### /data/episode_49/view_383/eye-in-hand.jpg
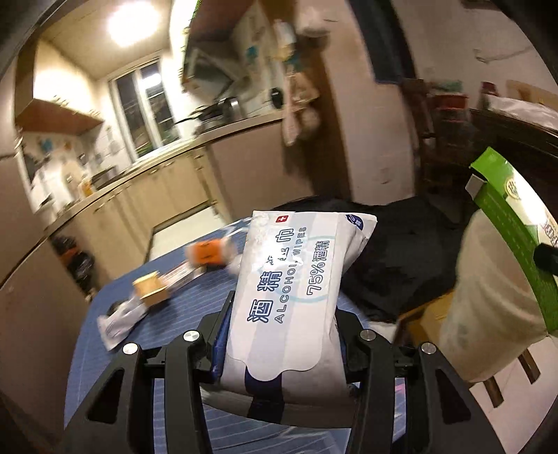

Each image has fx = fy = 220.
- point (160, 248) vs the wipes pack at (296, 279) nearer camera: the wipes pack at (296, 279)
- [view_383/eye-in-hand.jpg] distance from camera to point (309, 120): 0.871 m
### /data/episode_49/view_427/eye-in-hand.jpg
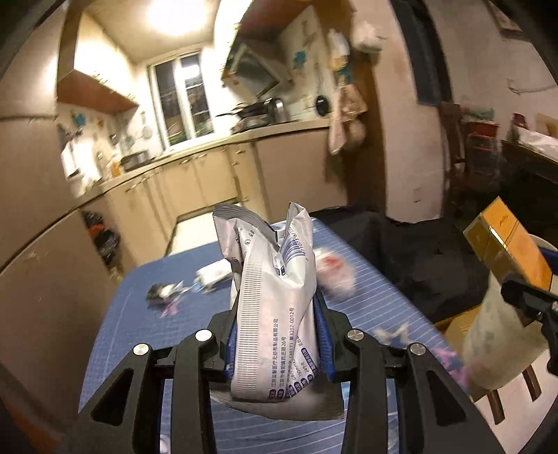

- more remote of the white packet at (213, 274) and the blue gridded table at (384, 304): the white packet
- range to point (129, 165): 1.851 m
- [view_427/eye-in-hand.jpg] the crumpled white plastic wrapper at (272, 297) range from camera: 0.090 m
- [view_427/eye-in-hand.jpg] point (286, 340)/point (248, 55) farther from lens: point (248, 55)
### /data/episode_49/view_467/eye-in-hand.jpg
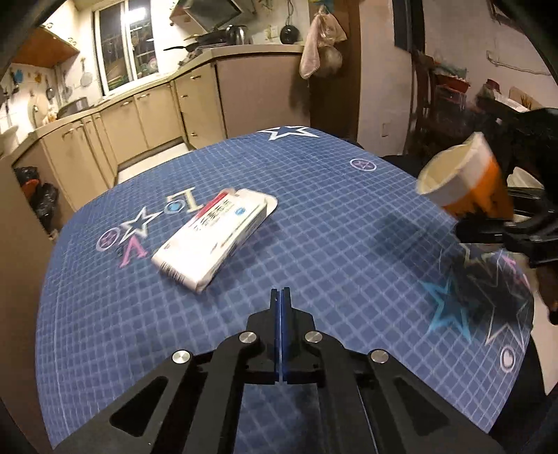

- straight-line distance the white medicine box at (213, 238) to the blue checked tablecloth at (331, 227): 0.113 m
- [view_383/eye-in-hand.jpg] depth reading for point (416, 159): 1.199 m
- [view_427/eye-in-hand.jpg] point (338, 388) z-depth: 0.079 m
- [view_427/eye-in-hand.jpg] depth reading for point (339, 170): 1.201 m
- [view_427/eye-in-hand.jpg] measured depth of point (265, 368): 0.071 m
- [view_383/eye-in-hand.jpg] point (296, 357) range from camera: 0.073 m
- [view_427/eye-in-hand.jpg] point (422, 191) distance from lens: 1.125 m
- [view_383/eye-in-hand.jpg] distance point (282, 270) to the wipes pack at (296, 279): 0.009 m
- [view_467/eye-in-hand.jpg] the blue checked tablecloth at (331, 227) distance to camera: 0.207 m
